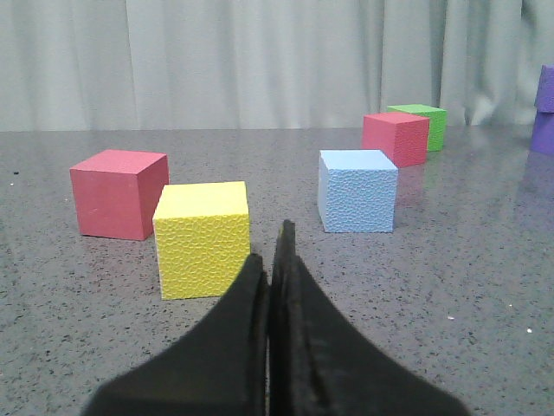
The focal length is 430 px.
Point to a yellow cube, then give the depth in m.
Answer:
(203, 238), 0.271 m

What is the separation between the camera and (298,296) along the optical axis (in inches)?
3.44

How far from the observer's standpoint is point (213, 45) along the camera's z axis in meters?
0.723

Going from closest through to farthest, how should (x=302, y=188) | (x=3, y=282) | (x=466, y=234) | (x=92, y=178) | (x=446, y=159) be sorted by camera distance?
(x=3, y=282), (x=92, y=178), (x=466, y=234), (x=302, y=188), (x=446, y=159)

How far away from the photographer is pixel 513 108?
0.787 meters

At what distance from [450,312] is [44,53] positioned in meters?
0.734

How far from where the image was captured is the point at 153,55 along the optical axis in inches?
28.47

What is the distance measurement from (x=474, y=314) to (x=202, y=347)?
0.815 feet

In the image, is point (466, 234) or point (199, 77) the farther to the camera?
point (199, 77)

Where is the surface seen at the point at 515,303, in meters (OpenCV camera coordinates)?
(0.154, 0.073, 0.279)

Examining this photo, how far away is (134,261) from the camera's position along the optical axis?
33.2cm

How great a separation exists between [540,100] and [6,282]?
64.4cm

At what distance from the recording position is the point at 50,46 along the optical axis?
0.714 metres

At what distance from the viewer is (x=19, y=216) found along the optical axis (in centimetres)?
41.6

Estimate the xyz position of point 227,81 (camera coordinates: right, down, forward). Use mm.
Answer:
(-87, -189, 745)

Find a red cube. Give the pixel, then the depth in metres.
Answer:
[118,191], 0.350 metres

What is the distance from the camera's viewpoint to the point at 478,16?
2.431 feet

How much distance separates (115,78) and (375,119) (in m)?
0.453

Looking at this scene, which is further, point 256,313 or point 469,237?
point 469,237
